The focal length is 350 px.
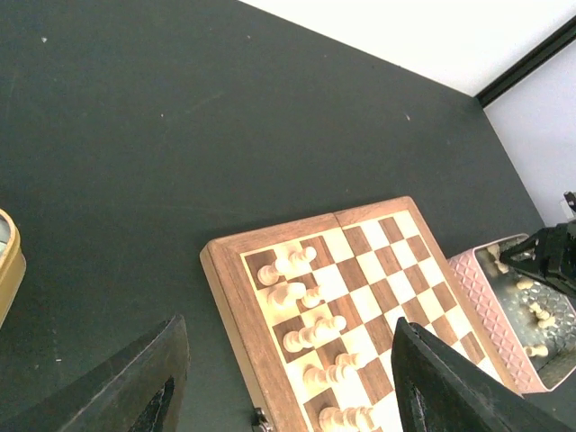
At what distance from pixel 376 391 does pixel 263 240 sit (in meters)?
0.161

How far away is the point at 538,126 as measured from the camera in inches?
30.16

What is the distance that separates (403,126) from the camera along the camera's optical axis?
584mm

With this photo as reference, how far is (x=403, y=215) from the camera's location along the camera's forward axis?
16.95 inches

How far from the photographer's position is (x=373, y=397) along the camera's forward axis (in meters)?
0.295

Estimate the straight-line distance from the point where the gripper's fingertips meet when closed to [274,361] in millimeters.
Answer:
188

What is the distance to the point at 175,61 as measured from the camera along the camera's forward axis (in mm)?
394

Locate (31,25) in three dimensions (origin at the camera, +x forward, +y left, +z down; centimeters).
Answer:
(32.5, 24.0, -17.9)

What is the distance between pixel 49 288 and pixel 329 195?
28.7 cm

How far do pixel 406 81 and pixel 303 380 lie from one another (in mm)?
596

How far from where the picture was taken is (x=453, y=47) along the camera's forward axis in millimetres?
721

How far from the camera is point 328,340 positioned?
299 mm

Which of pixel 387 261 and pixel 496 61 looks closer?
pixel 387 261

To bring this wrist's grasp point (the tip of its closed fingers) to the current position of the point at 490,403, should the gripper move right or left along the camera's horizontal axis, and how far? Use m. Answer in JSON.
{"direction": "right", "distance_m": 0.031}

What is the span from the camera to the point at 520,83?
2.633 feet

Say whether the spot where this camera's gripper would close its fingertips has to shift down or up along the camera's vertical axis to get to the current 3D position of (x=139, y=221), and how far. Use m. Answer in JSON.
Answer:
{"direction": "up", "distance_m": 0.030}

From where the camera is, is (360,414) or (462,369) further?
(360,414)

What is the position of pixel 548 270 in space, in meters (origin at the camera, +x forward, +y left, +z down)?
(0.410, -0.304, 0.061)

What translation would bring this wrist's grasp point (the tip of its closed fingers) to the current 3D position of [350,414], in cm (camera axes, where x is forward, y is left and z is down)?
(14.4, -4.1, 10.1)

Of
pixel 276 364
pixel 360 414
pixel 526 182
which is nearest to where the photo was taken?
pixel 360 414

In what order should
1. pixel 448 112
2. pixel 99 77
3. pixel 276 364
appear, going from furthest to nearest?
pixel 448 112 → pixel 99 77 → pixel 276 364

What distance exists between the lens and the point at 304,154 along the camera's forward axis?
0.430 m

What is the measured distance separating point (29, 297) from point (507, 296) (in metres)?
0.560

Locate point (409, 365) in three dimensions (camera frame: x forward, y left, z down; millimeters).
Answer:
(81, -28, 34)

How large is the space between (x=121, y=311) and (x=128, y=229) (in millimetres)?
66

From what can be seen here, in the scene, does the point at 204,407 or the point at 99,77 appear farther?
the point at 99,77

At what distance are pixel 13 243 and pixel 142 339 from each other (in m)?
0.166
